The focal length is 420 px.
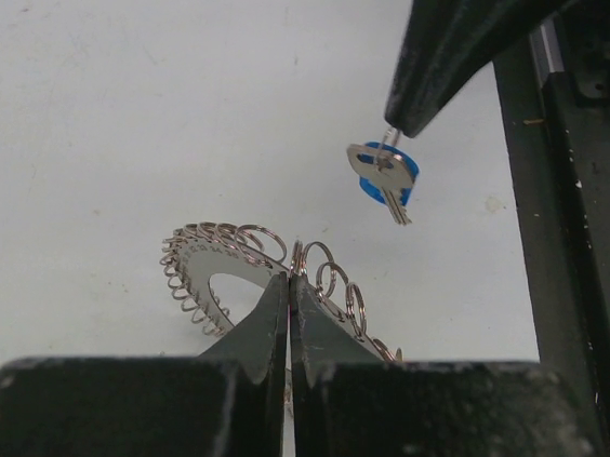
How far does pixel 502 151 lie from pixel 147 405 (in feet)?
1.105

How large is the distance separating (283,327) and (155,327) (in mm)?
230

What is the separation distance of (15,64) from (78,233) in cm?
21.4

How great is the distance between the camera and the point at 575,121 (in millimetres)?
319

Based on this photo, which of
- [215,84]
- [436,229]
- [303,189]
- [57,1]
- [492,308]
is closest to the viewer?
[492,308]

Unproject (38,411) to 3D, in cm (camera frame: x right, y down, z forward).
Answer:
(-2.1, 1.4, 3.1)

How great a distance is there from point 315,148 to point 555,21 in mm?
226

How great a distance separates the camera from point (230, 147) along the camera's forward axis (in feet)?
1.137

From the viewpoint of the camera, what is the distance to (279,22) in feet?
1.284

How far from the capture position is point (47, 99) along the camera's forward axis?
0.390 m

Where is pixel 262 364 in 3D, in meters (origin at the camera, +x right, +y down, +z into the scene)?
(-0.008, 0.024, 0.073)

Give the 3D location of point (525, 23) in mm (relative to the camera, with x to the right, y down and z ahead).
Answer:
(60, -56, 116)

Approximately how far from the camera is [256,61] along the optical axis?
0.377m

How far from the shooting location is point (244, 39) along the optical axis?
38.8 centimetres

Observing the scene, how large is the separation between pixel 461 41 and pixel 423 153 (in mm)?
227

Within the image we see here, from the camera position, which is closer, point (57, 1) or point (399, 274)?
point (399, 274)

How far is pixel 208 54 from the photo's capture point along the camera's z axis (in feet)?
1.269

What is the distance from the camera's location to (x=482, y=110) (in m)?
0.334

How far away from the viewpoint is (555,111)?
0.329m

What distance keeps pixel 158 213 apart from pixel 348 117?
0.171m

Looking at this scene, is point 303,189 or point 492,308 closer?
point 492,308

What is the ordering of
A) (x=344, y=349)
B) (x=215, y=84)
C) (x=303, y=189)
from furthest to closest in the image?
1. (x=215, y=84)
2. (x=303, y=189)
3. (x=344, y=349)
